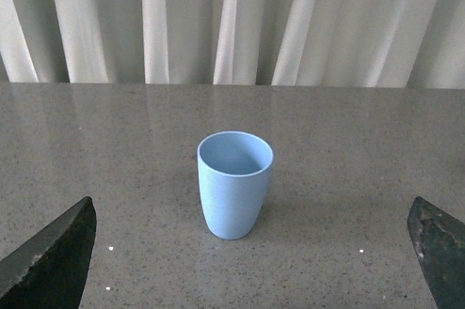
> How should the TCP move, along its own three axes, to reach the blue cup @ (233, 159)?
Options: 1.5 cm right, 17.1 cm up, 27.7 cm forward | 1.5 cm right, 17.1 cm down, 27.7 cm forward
1.5 cm right, 17.1 cm down, 27.7 cm forward
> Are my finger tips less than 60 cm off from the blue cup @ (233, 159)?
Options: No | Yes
Yes
